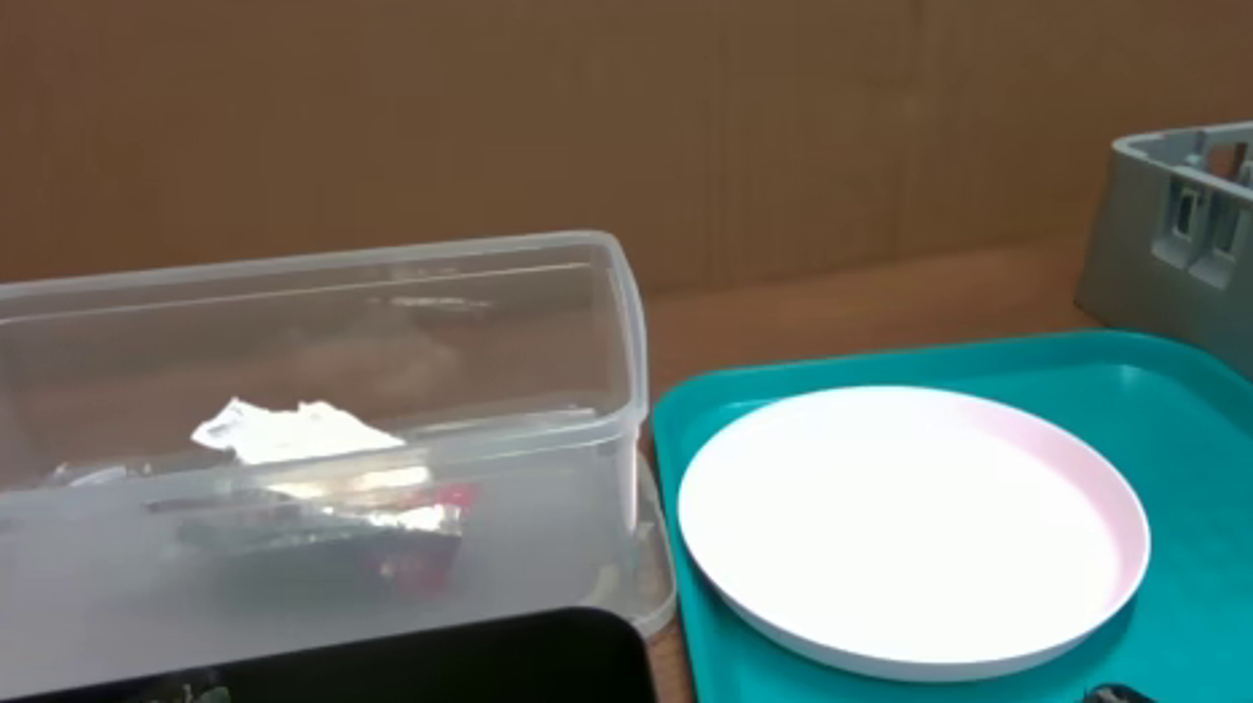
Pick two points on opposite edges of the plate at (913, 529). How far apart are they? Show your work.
True size: about 18.2 cm
Opposite edges: (682, 533), (1147, 533)
Size in pixels = 1147 - 682 = 465 px
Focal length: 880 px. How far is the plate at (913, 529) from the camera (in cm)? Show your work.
Distance from the camera = focal length * true size / size in pixels = 880 * 18.2 / 465 = 34.4 cm
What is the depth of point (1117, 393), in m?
0.461
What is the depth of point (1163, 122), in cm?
65.4
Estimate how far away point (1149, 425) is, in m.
0.435
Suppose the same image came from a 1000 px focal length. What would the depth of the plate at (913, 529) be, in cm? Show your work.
Distance from the camera = focal length * true size / size in pixels = 1000 * 18.2 / 465 = 39.1 cm
